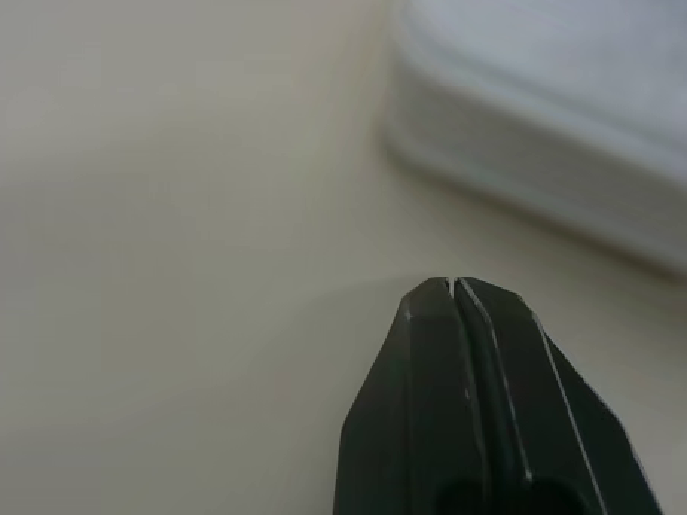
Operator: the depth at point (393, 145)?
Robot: 11.2 cm
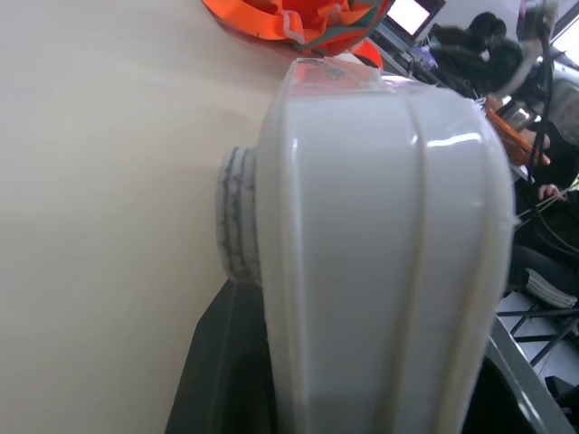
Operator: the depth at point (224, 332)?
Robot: 6.4 cm
